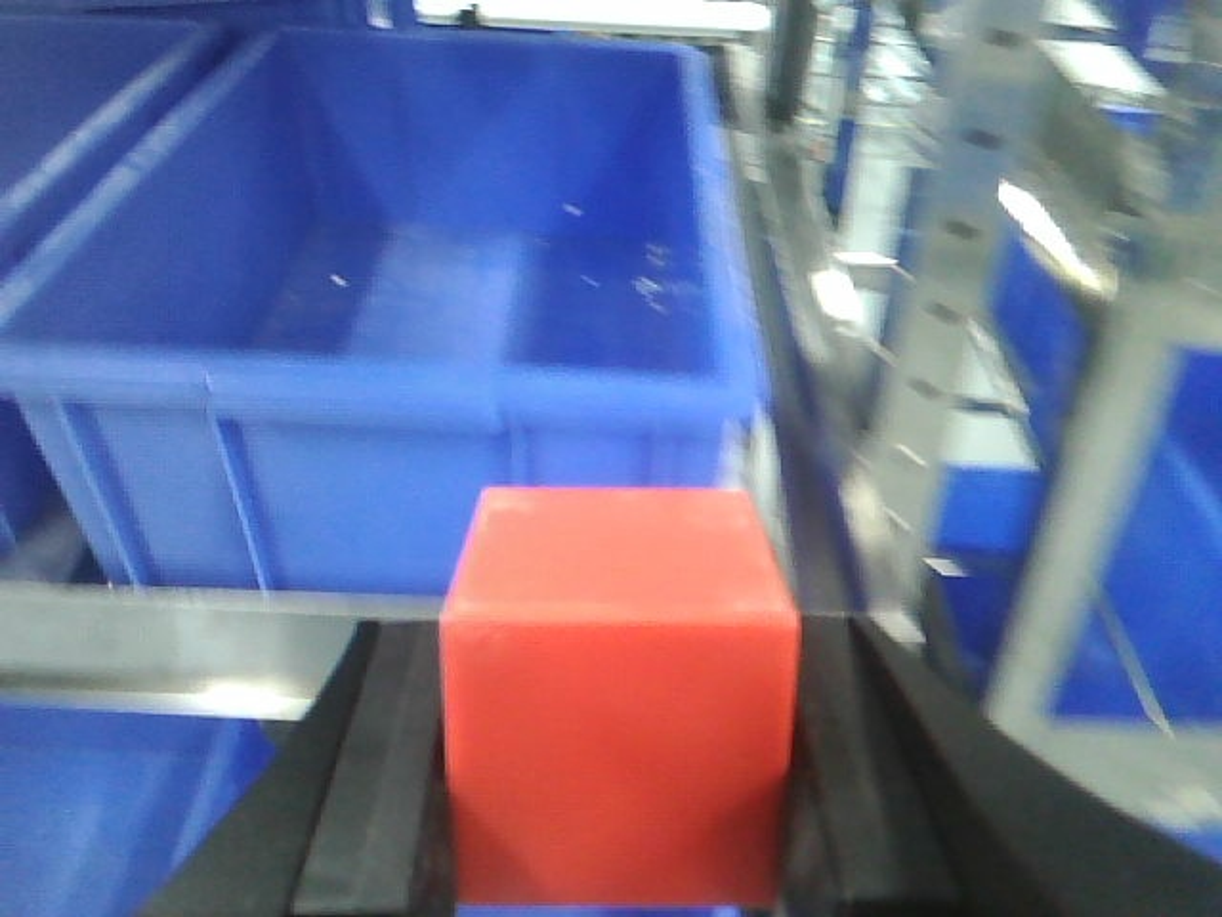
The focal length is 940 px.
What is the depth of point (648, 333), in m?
0.744
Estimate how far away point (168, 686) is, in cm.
51.7
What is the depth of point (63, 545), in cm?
54.6
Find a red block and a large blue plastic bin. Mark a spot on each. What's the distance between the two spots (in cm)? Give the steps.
Red block: at (621, 621), depth ≈ 8.3 cm
Large blue plastic bin: at (107, 793), depth ≈ 88.5 cm
Gap in the image plane ≈ 57.0 cm
Depth gap = 88.5 − 8.3 = 80.2 cm
Straight-line distance = √(gap in the image plane² + depth gap²) = √(57.0² + 80.2²) = 98.4 cm
